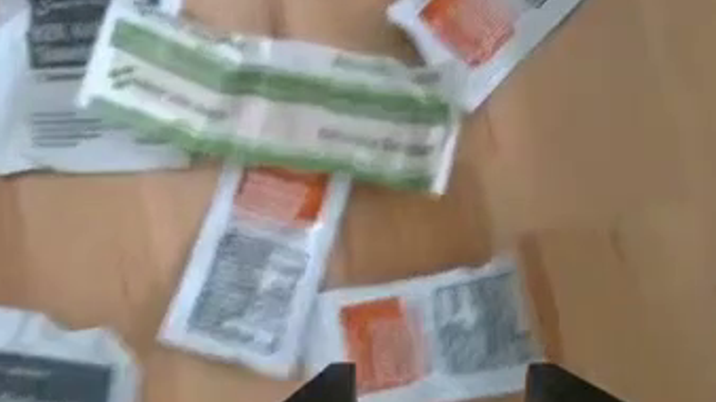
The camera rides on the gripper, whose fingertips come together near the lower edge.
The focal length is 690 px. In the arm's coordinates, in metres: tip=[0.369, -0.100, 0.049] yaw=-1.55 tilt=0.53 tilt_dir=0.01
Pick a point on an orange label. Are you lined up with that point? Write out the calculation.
Orange label: pixel (380, 331)
Going straight down, the gripper lands at: (431, 388)
Offset right in the picture ~ -0.012 m
Offset up in the picture ~ 0.013 m
Picture right, in the arm's axes = (cos(yaw), sin(yaw)) = (cos(-1.55), sin(-1.55)) = (0.021, -1.000)
Picture up, in the arm's axes = (-sin(yaw), cos(yaw)) = (1.000, 0.021)
Move = offset right * picture right + offset up * picture up = -0.012 * (0.021, -1.000) + 0.013 * (1.000, 0.021) = (0.013, 0.012) m
Target = tip + move = (0.369, -0.100) + (0.013, 0.012) = (0.382, -0.088) m
Length of the move = sqrt(0.013**2 + 0.012**2) = 0.018 m
Lined up (within 0.02 m)? 0.018 < 0.02, so yes
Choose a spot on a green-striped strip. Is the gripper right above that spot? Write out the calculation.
Green-striped strip: pixel (352, 100)
Going straight down, the gripper lands at: (431, 388)
Offset right in the picture ~ -0.019 m
Offset up in the picture ~ 0.069 m
Picture right, in the arm's axes = (cos(yaw), sin(yaw)) = (cos(-1.55), sin(-1.55)) = (0.021, -1.000)
Picture up, in the arm's axes = (-sin(yaw), cos(yaw)) = (1.000, 0.021)
Move = offset right * picture right + offset up * picture up = -0.019 * (0.021, -1.000) + 0.069 * (1.000, 0.021) = (0.069, 0.020) m
Target = tip + move = (0.369, -0.100) + (0.069, 0.020) = (0.438, -0.080) m
Length of the move = sqrt(0.069**2 + 0.020**2) = 0.072 m
Lined up (within 0.02 m)? 0.072 >= 0.02, so no
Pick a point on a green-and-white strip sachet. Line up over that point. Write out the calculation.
Green-and-white strip sachet: pixel (295, 104)
Going straight down, the gripper lands at: (431, 388)
Offset right in the picture ~ -0.033 m
Offset up in the picture ~ 0.069 m
Picture right, in the arm's axes = (cos(yaw), sin(yaw)) = (cos(-1.55), sin(-1.55)) = (0.021, -1.000)
Picture up, in the arm's axes = (-sin(yaw), cos(yaw)) = (1.000, 0.021)
Move = offset right * picture right + offset up * picture up = -0.033 * (0.021, -1.000) + 0.069 * (1.000, 0.021) = (0.068, 0.034) m
Target = tip + move = (0.369, -0.100) + (0.068, 0.034) = (0.437, -0.066) m
Length of the move = sqrt(0.068**2 + 0.034**2) = 0.076 m
Lined up already (within 0.02 m)? 0.076 >= 0.02, so no
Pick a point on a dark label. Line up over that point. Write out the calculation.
Dark label: pixel (30, 398)
Going straight down, the gripper lands at: (431, 388)
Offset right in the picture ~ -0.094 m
Offset up in the picture ~ -0.003 m
Picture right, in the arm's axes = (cos(yaw), sin(yaw)) = (cos(-1.55), sin(-1.55)) = (0.021, -1.000)
Picture up, in the arm's axes = (-sin(yaw), cos(yaw)) = (1.000, 0.021)
Move = offset right * picture right + offset up * picture up = -0.094 * (0.021, -1.000) + (-0.003) * (1.000, 0.021) = (-0.005, 0.094) m
Target = tip + move = (0.369, -0.100) + (-0.005, 0.094) = (0.364, -0.006) m
Length of the move = sqrt((-0.005)**2 + 0.094**2) = 0.094 m
Lined up already (within 0.02 m)? 0.094 >= 0.02, so no
